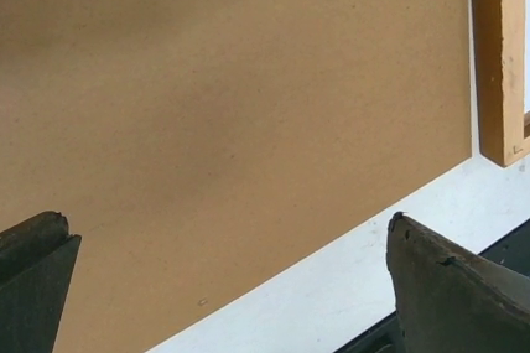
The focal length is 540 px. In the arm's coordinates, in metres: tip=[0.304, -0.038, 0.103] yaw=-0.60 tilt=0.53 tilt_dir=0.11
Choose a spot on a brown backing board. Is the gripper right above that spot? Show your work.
Brown backing board: at (136, 45)
Spot straight below the gripper: (143, 97)
Error right in the image ~ -0.001 m
Error up in the image ~ 0.022 m
Image right, in the arm's axes = (cos(yaw), sin(yaw)) = (cos(-0.60), sin(-0.60)) = (0.825, -0.565)
Image up, in the arm's axes = (-sin(yaw), cos(yaw)) = (0.565, 0.825)
Move = error right * image right + error up * image up = -0.001 * (0.825, -0.565) + 0.022 * (0.565, 0.825) = (0.012, 0.019) m
Goal = tip + move = (0.304, -0.038) + (0.012, 0.019) = (0.316, -0.019) m
Distance to move = sqrt(0.012**2 + 0.019**2) = 0.022 m
Lined up (within 0.02 m)? 0.022 >= 0.02, so no
